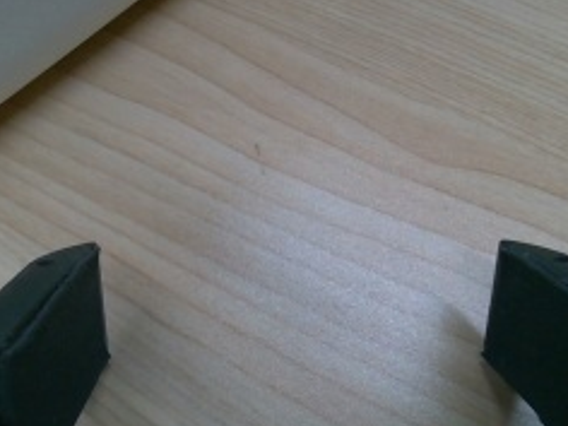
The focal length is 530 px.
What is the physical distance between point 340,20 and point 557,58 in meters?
0.06

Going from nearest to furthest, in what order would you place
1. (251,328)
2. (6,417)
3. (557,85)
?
(6,417) → (251,328) → (557,85)

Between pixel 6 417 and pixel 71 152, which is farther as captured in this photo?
pixel 71 152

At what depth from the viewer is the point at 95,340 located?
88mm

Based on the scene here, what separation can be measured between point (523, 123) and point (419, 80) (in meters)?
0.03

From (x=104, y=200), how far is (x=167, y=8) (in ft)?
0.22

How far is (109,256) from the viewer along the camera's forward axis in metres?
0.11

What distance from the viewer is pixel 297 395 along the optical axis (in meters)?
0.10

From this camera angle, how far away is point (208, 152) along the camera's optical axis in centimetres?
12.9

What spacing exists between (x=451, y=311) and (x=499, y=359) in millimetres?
14

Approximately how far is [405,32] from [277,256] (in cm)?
8.2

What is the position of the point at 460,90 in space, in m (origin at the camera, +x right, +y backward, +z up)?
(0.047, -0.144, 0.033)

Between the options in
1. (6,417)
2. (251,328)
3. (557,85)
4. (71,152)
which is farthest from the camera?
(557,85)

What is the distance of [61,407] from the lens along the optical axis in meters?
0.07

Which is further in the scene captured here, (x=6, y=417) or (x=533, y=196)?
(x=533, y=196)

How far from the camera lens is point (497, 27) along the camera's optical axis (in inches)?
6.23

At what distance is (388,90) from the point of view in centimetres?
14.3

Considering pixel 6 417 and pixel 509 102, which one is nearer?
pixel 6 417

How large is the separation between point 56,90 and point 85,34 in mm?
16

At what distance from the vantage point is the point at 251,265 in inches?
4.49

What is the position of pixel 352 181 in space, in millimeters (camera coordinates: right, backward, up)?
(16, -127, 7)

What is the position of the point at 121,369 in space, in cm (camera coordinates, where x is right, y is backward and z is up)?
(-3.2, -10.0, -3.1)

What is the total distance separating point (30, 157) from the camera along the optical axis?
12.5 cm
